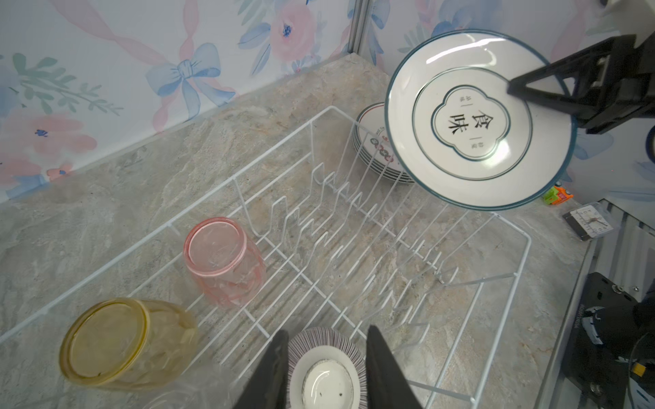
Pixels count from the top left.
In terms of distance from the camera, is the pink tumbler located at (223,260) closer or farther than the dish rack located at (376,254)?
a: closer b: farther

a

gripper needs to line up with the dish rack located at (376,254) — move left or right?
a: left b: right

b

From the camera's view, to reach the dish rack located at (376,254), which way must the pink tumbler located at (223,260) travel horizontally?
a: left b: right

b

